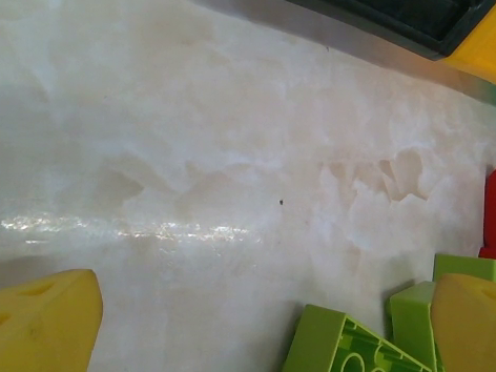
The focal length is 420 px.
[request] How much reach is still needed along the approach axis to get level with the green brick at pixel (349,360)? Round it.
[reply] approx. 1in
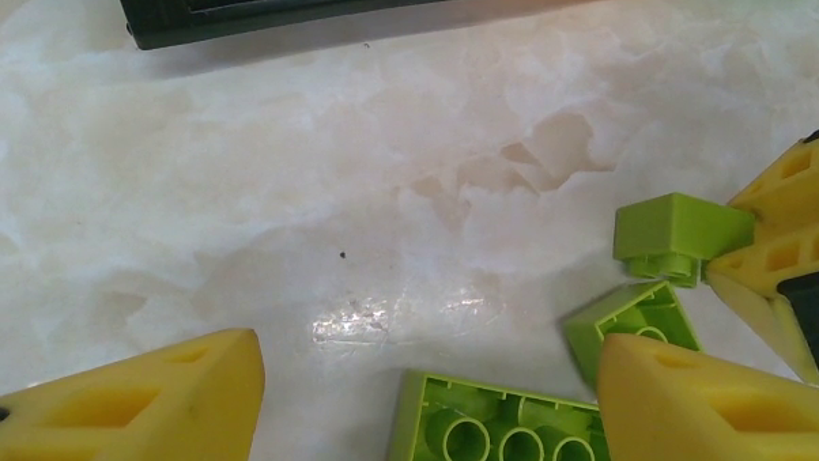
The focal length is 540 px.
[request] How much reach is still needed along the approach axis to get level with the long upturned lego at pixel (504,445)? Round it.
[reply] approx. 1in
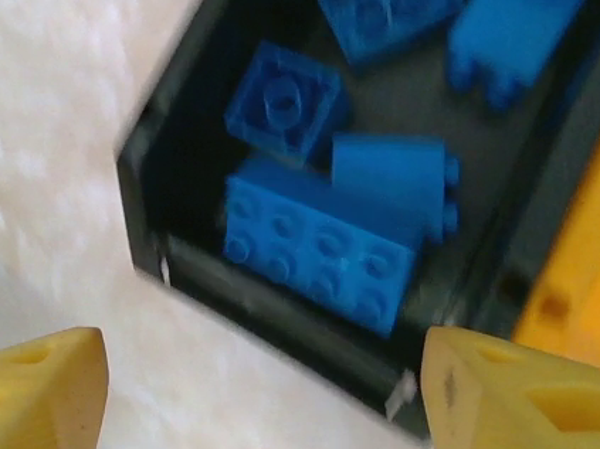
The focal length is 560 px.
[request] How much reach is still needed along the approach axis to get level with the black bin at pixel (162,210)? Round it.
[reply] approx. 4in
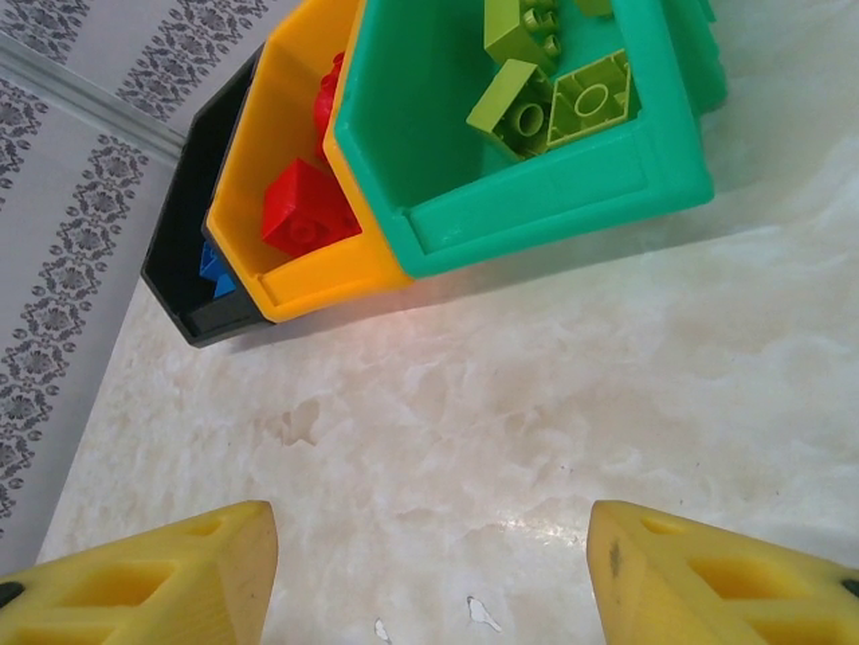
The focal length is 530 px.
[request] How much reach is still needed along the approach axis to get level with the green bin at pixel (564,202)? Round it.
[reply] approx. 4in
